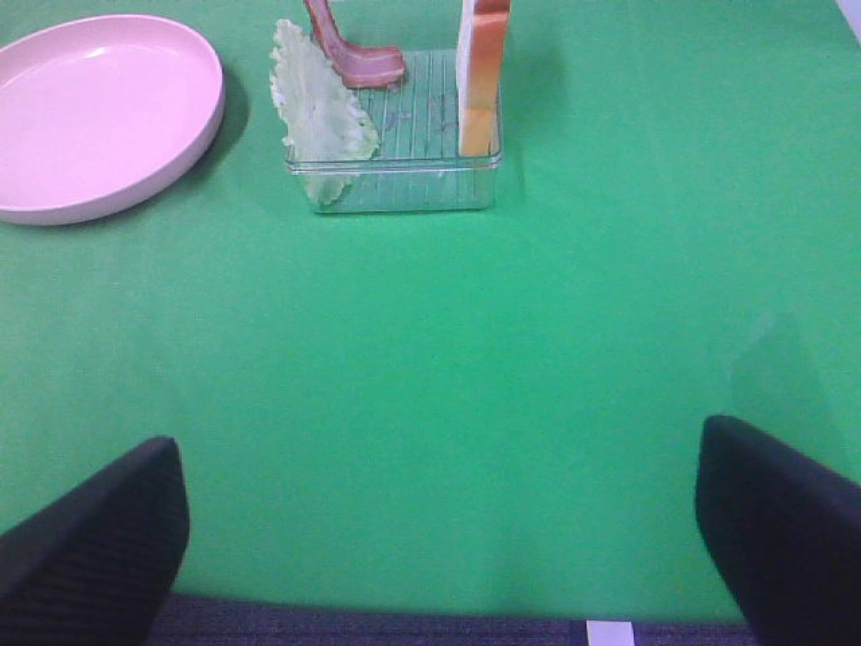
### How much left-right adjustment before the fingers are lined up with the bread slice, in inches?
1.2 right

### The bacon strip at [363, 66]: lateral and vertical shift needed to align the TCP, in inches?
1.6 left, then 2.1 up

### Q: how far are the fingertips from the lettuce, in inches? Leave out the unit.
14.7

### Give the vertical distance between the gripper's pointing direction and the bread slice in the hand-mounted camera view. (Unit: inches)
1.3 up

